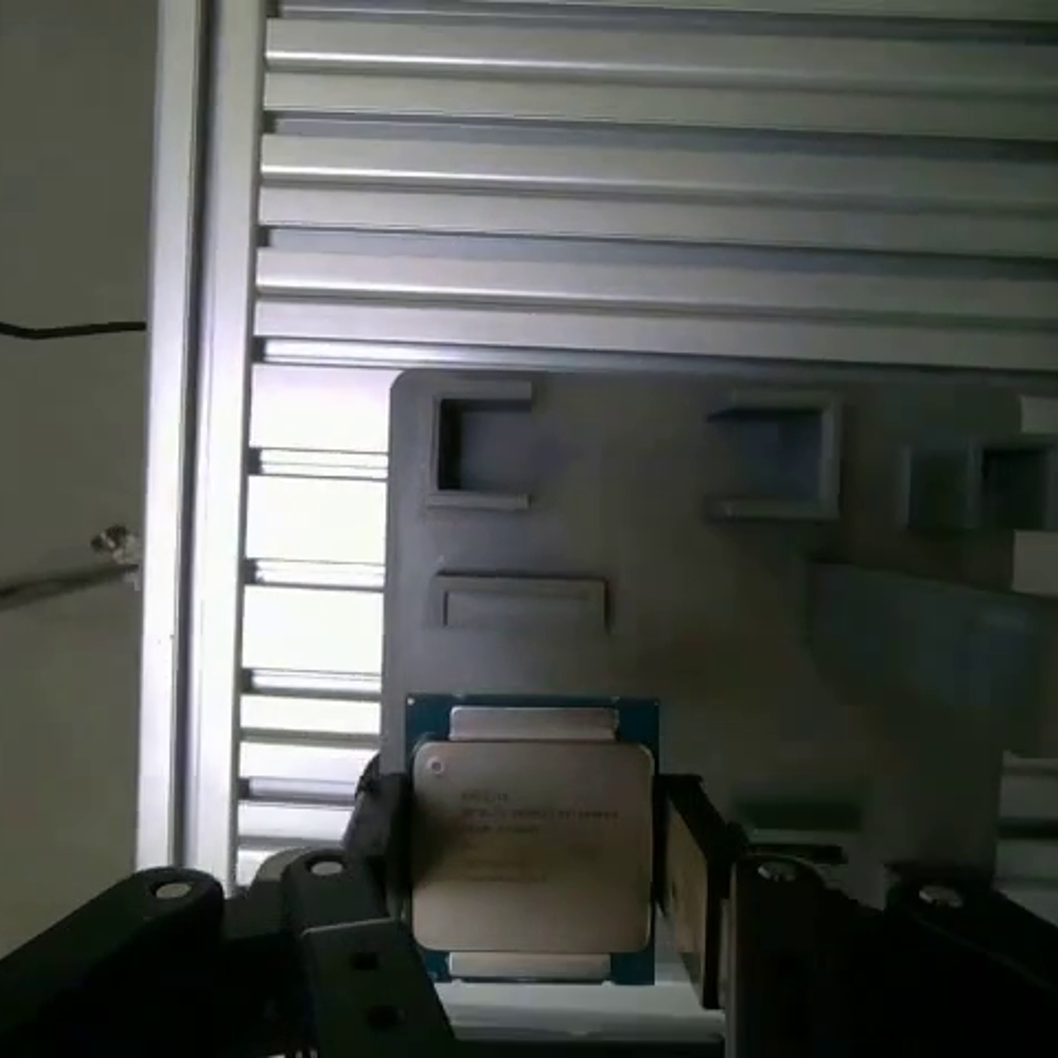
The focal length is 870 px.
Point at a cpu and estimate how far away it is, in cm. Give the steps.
Pixel: (534, 849)
Endpoints: (528, 979), (533, 699)
Apparent span = √((533 - 528)² + (979 - 699)²) = 280 px
Real span ≈ 5.0 cm
Distance = focal length × real span / apparent span = 870 × 5.0 / 280 = 15.5 cm
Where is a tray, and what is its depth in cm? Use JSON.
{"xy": [682, 571], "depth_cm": 30.1}
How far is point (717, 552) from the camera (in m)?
0.301
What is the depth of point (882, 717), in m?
0.303
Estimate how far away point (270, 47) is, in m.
0.303
